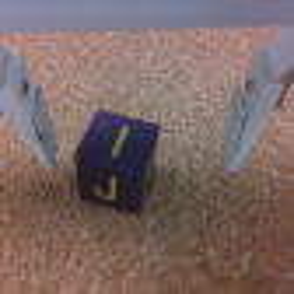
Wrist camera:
Prompt: Before I go further, how long is the purple block at [124, 159]? Answer in a sentence.
Response: Along its longest axis, the purple block at [124, 159] measures 4.4 centimetres.

Prompt: Could a parallel gripper set to 4.3 centimetres close around the purple block at [124, 159]? Reply YES or NO.
Response: YES.

Prompt: depth from camera for the purple block at [124, 159]
Answer in a sentence.
Response: Measured from the camera, the purple block at [124, 159] is 16.2 centimetres away.

